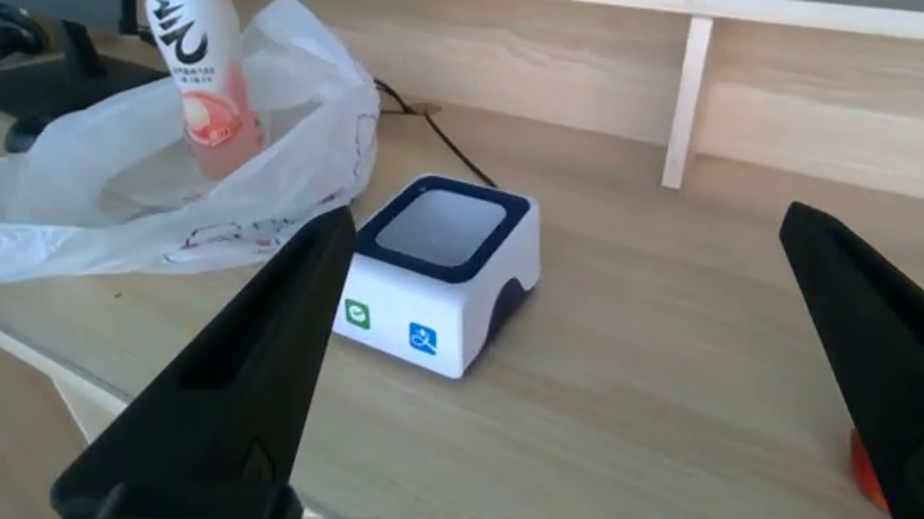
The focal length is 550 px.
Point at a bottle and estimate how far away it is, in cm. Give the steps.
Location: (193, 22)
Opposite edges: (169, 66), (241, 42)
Size in pixels = sqrt((241 - 169)**2 + (66 - 42)**2) = 76 px
Physical size ~ 5.9 cm
Distance = focal length * physical size / size in pixels = 550 * 5.9 / 76 = 42.7 cm
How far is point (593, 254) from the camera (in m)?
0.421
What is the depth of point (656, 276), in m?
0.397
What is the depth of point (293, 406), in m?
0.088
